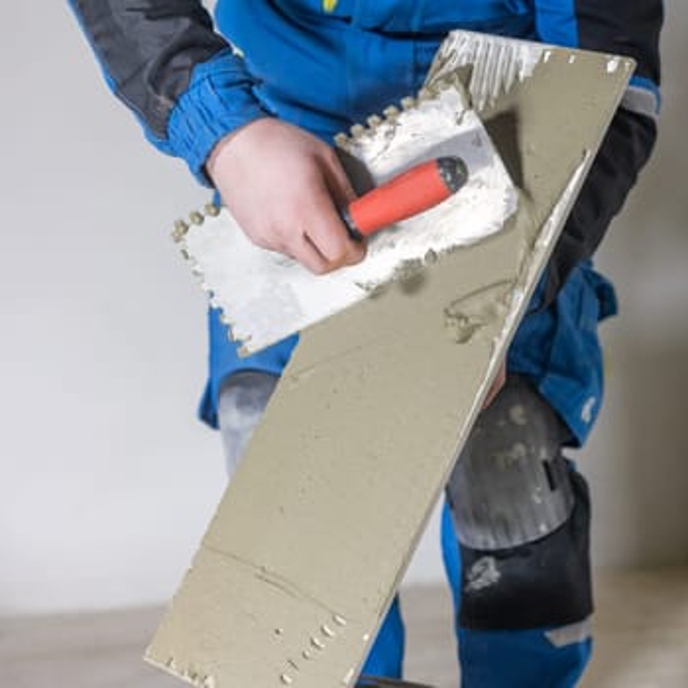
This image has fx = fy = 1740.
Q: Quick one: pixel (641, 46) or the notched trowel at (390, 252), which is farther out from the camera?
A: Pixel (641, 46)
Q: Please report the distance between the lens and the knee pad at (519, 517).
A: About 1.63 m
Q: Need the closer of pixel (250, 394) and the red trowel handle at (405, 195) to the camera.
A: The red trowel handle at (405, 195)
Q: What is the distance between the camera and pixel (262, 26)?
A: About 1.63 m
